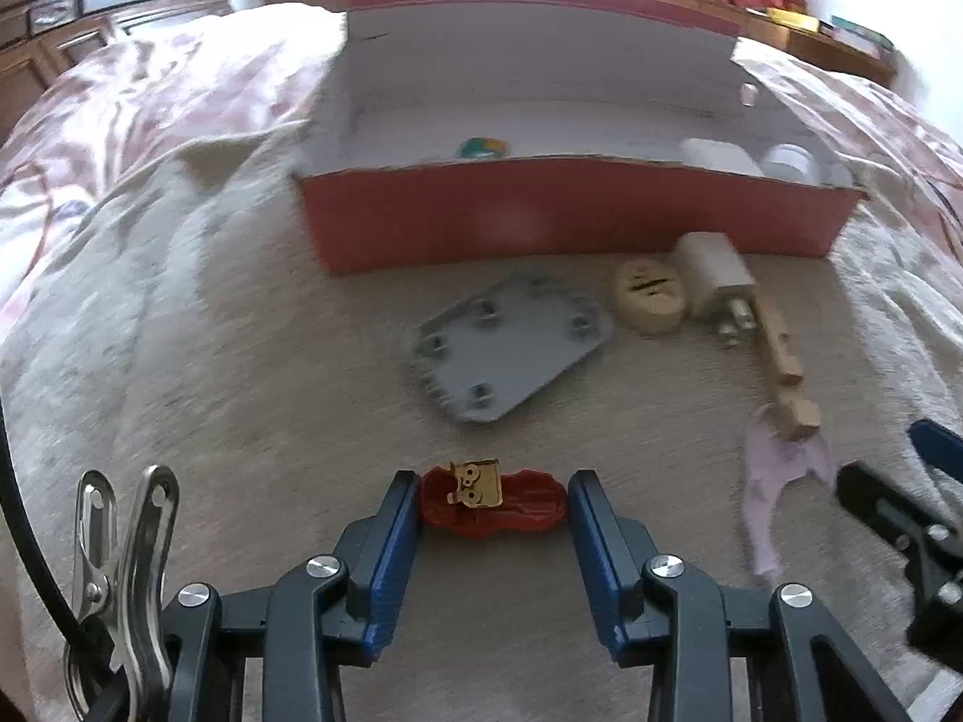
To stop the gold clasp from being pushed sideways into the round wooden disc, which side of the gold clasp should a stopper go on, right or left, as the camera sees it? right
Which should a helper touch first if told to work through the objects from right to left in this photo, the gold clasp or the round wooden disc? the round wooden disc
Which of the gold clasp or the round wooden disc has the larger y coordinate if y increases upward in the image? the round wooden disc
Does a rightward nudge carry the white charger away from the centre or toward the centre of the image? away from the centre
